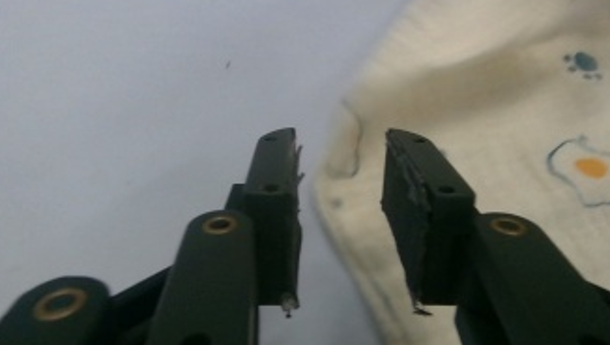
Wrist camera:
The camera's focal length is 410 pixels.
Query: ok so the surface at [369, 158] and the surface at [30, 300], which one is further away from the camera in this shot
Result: The surface at [369, 158].
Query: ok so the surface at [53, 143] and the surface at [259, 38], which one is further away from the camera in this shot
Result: The surface at [259, 38].
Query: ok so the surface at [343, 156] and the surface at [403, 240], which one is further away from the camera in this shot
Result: The surface at [343, 156].
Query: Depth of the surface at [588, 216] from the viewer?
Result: 141 mm.
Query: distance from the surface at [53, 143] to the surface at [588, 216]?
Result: 193 mm.
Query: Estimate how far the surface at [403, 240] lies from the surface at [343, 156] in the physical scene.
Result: 61 mm.
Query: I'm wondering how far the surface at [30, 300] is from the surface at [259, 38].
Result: 133 mm.
